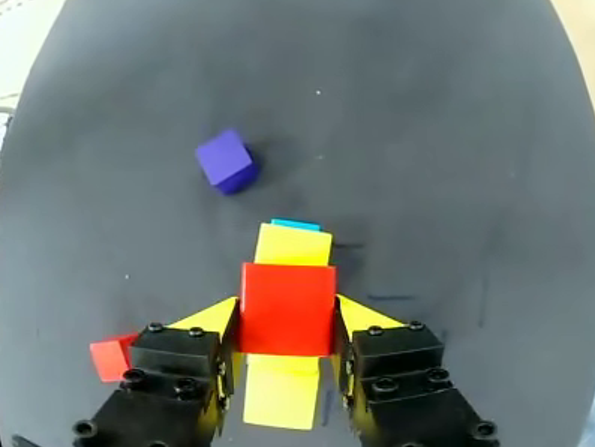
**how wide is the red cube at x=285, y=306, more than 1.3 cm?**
Yes

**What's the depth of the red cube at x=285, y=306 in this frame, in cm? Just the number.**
9.9

